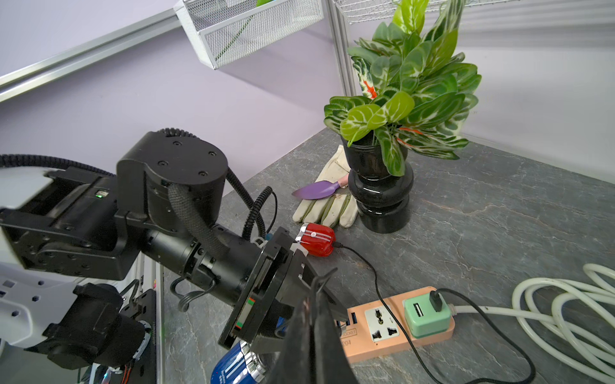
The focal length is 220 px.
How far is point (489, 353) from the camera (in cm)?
24.3
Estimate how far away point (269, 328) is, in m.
0.181
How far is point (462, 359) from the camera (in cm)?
24.6
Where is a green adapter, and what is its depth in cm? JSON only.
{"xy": [428, 322], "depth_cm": 21.8}
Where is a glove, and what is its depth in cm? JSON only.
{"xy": [334, 210], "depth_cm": 45.1}
